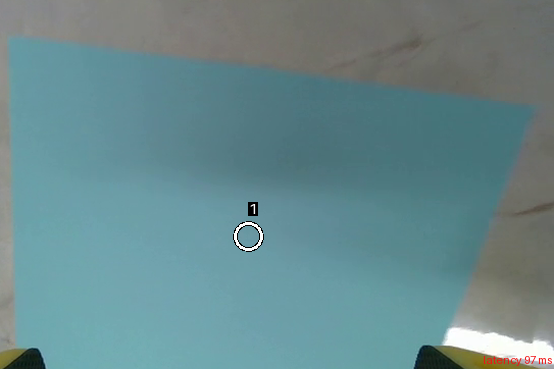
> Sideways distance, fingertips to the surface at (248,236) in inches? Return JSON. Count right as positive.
{"right_in": 0.3}
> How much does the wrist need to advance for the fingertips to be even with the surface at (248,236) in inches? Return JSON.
{"value_in": 2.2}
